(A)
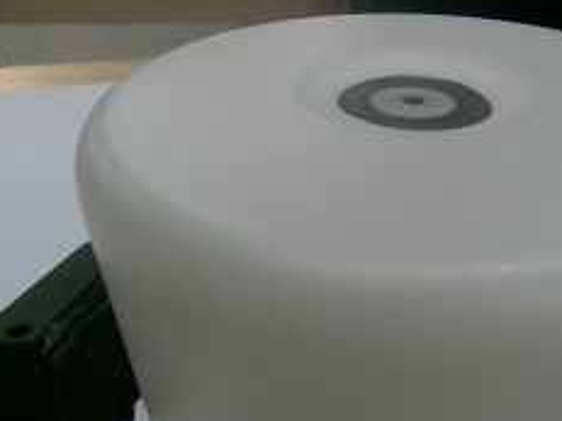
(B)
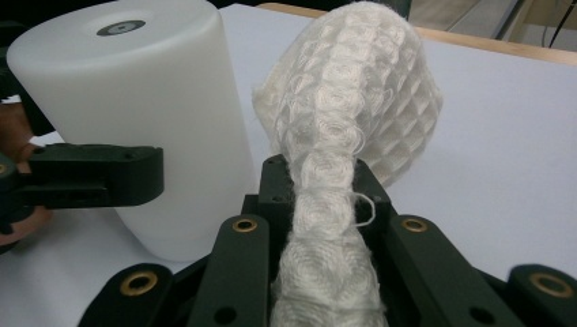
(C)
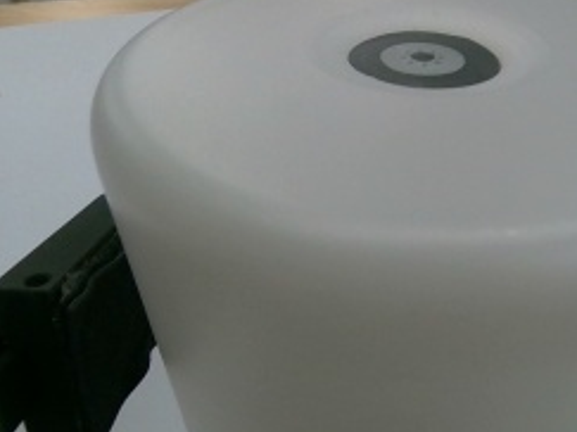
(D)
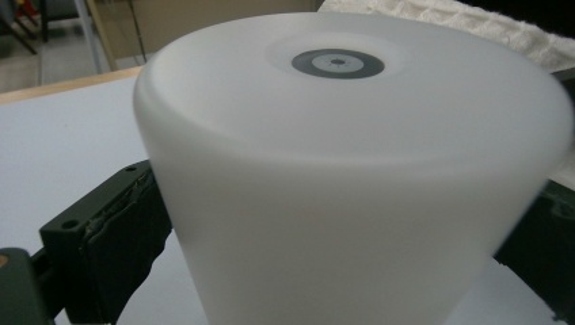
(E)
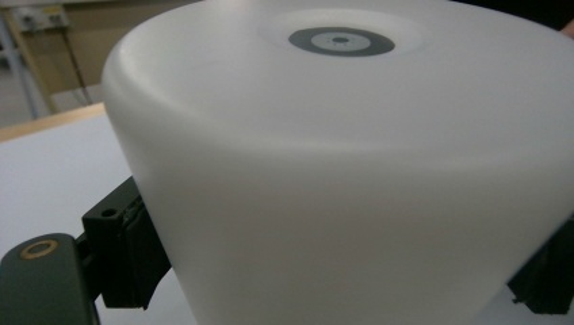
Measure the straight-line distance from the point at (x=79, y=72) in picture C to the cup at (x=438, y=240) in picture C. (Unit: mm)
303 mm

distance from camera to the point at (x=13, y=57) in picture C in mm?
313 mm

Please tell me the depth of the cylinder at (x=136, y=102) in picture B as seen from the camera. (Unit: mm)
116 mm

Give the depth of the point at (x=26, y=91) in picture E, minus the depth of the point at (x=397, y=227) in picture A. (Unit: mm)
1250 mm

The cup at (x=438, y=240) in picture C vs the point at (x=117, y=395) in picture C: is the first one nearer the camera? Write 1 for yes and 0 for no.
1

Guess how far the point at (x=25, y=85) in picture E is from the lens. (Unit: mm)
1285 mm

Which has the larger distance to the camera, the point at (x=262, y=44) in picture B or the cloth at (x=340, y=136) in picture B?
the point at (x=262, y=44) in picture B

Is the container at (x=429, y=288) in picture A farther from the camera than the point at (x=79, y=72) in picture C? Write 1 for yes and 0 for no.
0

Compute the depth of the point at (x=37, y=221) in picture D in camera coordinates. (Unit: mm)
184 mm

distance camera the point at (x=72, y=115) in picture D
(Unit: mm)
285 mm

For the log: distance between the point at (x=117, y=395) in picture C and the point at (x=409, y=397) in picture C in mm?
48 mm

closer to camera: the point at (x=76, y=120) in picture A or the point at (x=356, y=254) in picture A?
the point at (x=356, y=254) in picture A

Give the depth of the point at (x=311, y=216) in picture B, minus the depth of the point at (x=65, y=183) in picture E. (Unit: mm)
-183 mm

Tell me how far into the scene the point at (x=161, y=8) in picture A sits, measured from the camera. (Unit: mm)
1643 mm

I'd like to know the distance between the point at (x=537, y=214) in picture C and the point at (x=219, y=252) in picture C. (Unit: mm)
30 mm

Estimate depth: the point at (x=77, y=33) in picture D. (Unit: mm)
2967 mm

